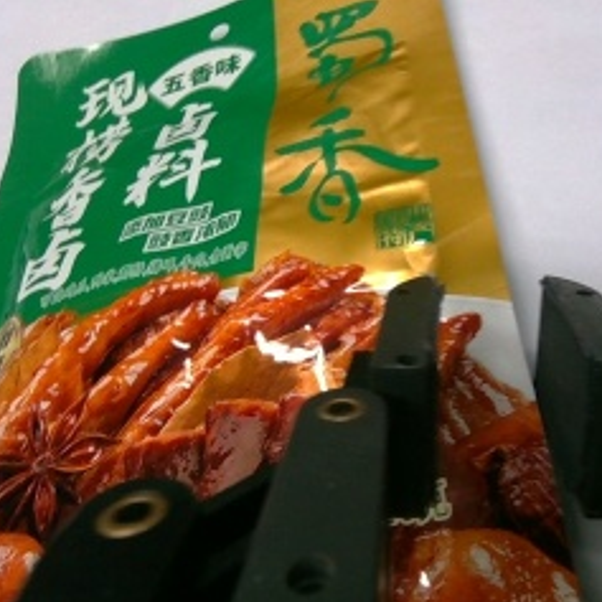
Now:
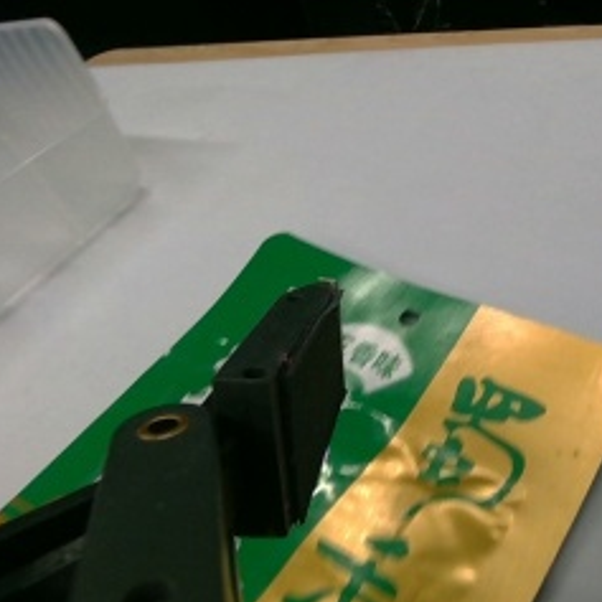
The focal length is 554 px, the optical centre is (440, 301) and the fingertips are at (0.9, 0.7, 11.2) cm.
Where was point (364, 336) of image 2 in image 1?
[190, 66]
